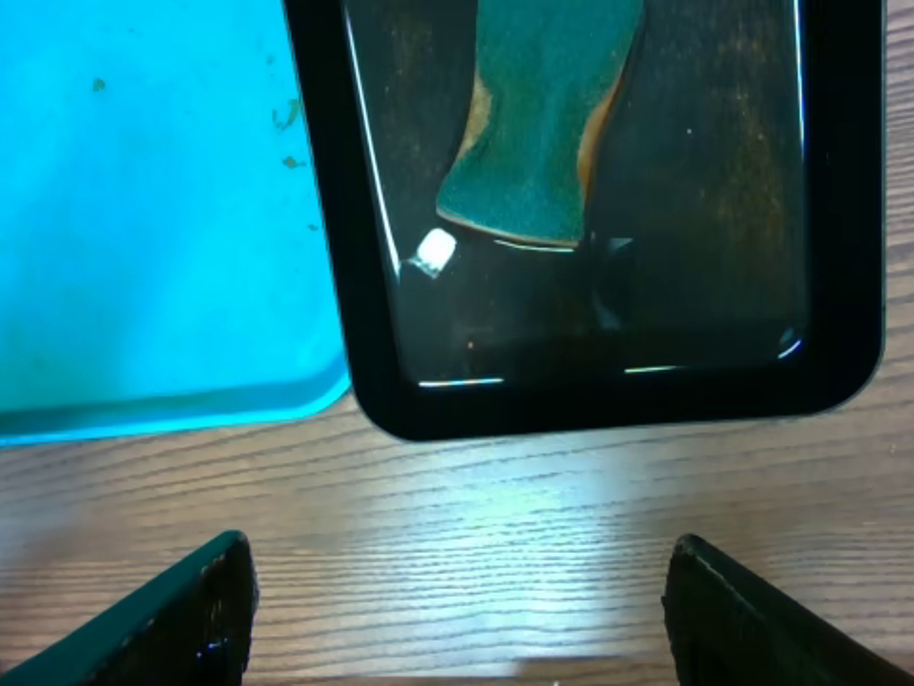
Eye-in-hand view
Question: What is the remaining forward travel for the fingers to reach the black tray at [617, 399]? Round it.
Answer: The remaining forward travel before the fingers are even with the black tray at [617, 399] is 15 centimeters.

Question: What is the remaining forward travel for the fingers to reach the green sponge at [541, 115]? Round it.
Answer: The remaining forward travel before the fingers are even with the green sponge at [541, 115] is 16 centimeters.

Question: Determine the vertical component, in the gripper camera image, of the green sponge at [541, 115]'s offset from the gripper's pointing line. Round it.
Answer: Seen from the wrist camera, the green sponge at [541, 115] sits off the gripper axis vertically, at 5 centimeters up.

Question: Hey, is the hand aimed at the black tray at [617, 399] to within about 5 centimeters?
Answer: No.

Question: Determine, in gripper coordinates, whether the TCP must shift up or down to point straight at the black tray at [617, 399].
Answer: To aim directly at the black tray at [617, 399], the end effector must shift, in its own frame, down.

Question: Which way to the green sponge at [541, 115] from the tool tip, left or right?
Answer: The green sponge at [541, 115] lies to the gripper's right.

